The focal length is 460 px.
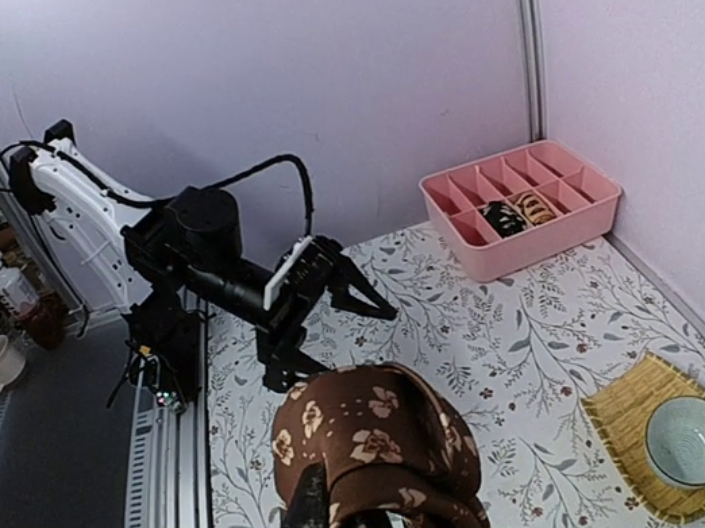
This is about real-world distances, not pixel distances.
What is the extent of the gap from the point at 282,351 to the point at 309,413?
0.295 metres

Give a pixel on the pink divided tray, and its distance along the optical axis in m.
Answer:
[555, 230], 0.678 m

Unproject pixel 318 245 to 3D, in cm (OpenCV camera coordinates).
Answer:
(-3.1, -1.7, 41.8)

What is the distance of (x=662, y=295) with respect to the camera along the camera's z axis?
23.57 inches

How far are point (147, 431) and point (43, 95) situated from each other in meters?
0.584

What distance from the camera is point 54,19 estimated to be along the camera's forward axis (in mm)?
557

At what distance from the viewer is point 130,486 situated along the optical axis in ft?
1.805

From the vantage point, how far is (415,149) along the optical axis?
0.856m

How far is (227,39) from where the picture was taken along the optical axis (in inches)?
25.92

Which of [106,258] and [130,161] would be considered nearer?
[106,258]

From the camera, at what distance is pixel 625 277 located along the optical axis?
0.646 m

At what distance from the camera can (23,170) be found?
1.518 feet

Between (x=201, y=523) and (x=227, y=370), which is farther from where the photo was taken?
(x=227, y=370)

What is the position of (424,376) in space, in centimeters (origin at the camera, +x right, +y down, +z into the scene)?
(9.9, 15.3, 61.3)

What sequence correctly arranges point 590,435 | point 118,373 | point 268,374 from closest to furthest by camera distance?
point 268,374 < point 590,435 < point 118,373

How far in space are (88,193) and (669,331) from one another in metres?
0.782

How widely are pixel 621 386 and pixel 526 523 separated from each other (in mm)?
202

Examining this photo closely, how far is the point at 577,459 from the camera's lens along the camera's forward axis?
0.463 meters
